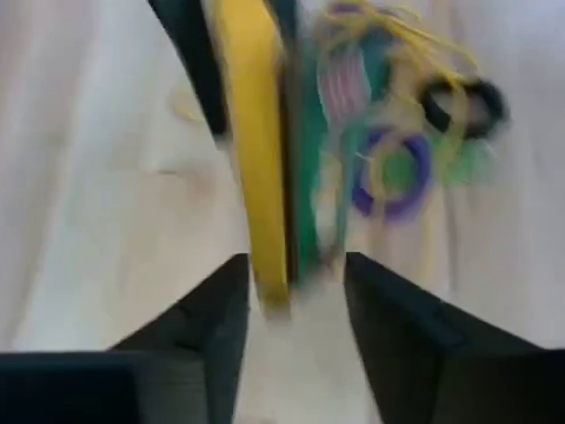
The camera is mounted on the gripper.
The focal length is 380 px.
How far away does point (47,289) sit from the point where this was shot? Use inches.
7.7
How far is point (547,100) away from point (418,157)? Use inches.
3.9
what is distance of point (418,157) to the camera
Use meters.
0.210
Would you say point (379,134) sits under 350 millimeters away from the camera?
Yes
